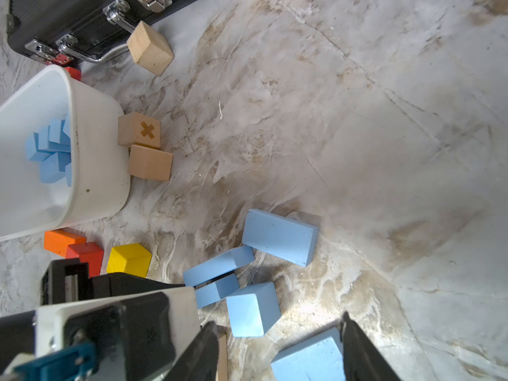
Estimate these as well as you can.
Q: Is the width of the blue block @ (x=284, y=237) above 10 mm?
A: yep
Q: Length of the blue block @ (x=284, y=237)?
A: 62 mm
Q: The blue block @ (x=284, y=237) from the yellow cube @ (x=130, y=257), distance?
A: 182 mm
